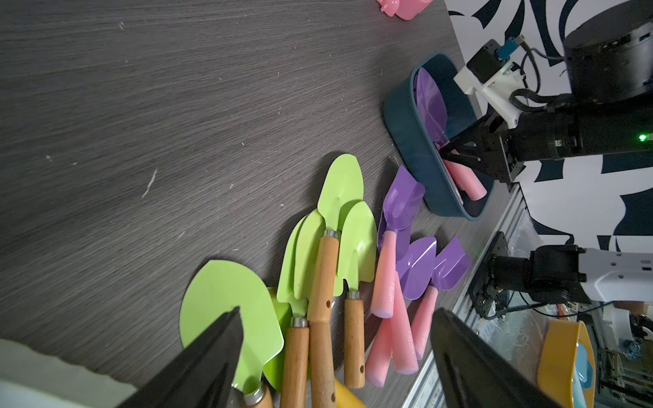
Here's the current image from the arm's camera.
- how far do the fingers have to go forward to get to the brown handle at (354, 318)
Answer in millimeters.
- 106 mm
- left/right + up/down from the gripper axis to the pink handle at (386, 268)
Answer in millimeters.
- 66 mm right, 109 mm down
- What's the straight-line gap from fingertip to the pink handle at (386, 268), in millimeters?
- 194 mm
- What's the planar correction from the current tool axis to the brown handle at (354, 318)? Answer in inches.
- 1.0 in right, 5.4 in down
